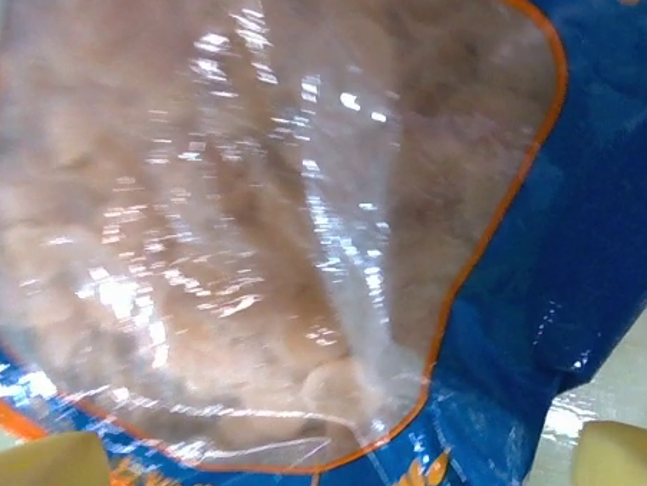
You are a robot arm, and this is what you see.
Compare the point at (x=296, y=212) with the blue bag at pixel (x=627, y=106): which one is closer to the camera?
a. the point at (x=296, y=212)
b. the blue bag at pixel (x=627, y=106)
Answer: b
Tell me which of the point at (x=485, y=389) and the point at (x=5, y=248) is more distant from the lens.
a. the point at (x=5, y=248)
b. the point at (x=485, y=389)
Answer: a
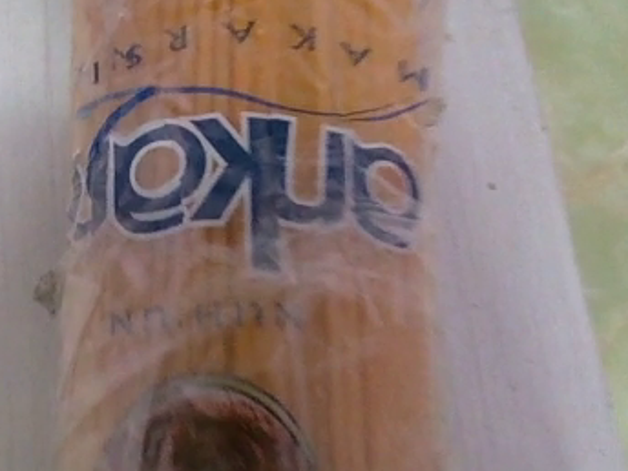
Compare the point at (x=283, y=59) with the point at (x=623, y=429): which one is closer to the camera?
a. the point at (x=623, y=429)
b. the point at (x=283, y=59)
Answer: b
